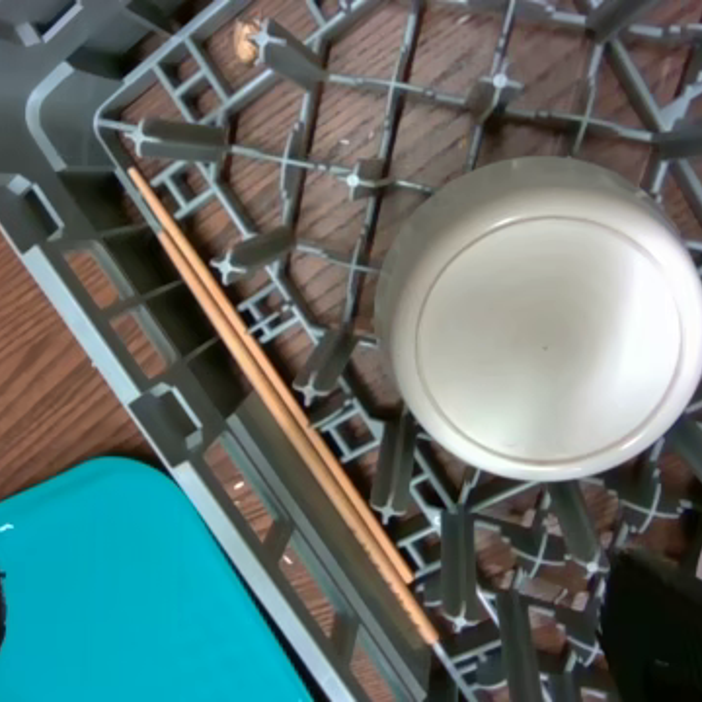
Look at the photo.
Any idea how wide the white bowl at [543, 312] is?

9.6 cm

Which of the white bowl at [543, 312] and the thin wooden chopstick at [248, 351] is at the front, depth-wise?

the white bowl

